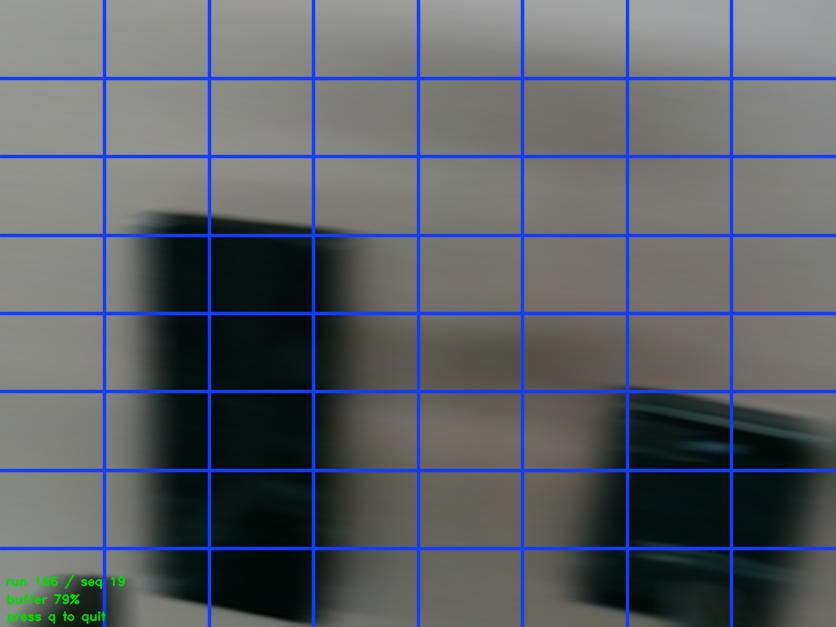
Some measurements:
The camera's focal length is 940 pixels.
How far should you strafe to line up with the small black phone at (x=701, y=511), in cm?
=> 9.4 to the right
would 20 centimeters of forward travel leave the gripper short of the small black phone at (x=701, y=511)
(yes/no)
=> no
